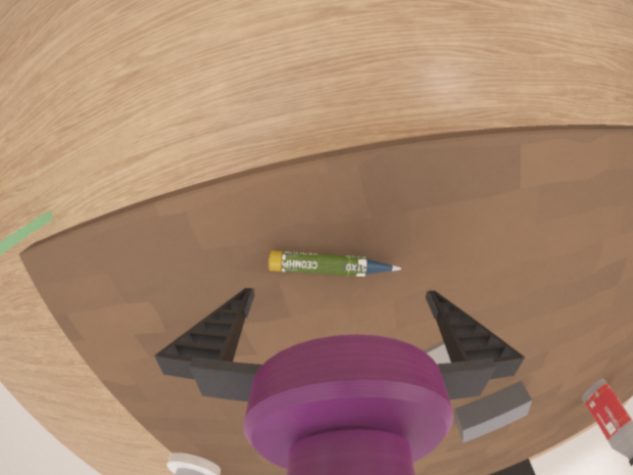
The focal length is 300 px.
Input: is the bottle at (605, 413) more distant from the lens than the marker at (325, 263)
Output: Yep
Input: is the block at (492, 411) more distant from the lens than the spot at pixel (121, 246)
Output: Yep
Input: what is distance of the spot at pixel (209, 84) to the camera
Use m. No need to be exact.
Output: 0.95m
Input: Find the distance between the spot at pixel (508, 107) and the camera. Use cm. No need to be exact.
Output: 98cm
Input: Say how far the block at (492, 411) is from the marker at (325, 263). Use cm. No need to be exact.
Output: 29cm
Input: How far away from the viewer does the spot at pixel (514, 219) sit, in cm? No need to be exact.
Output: 20cm
